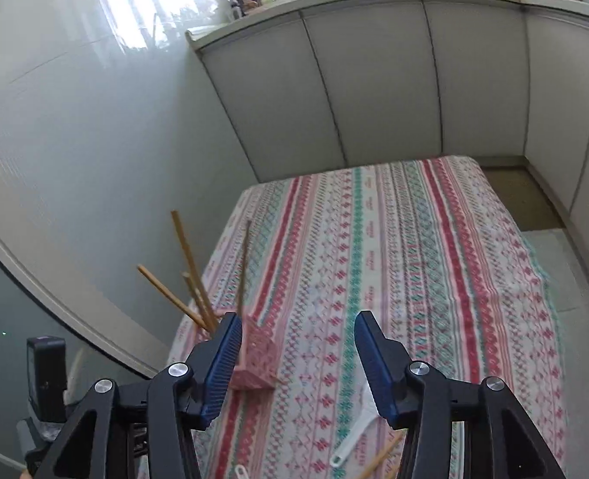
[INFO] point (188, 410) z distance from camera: 6 cm
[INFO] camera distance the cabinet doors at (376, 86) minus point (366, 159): -23 cm
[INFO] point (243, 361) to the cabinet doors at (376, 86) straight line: 92 cm
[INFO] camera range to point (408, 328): 32 cm
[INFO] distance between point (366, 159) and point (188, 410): 108 cm
